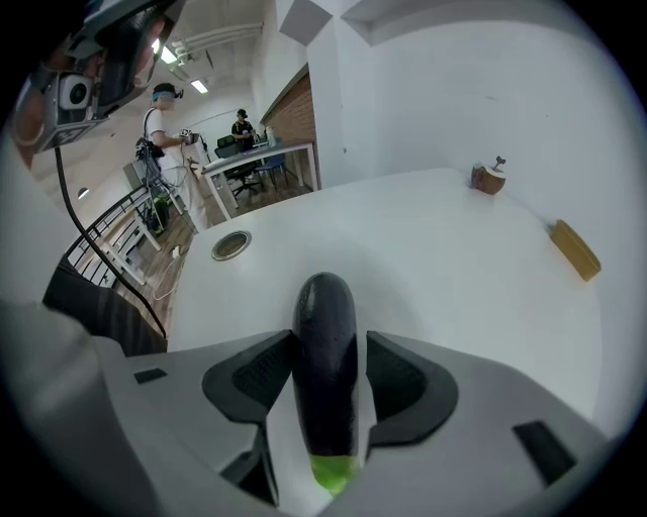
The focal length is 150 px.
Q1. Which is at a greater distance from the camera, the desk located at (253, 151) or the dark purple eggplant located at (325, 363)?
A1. desk

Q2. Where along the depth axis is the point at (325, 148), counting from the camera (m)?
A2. 0.937

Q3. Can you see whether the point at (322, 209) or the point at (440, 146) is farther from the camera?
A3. point at (440, 146)

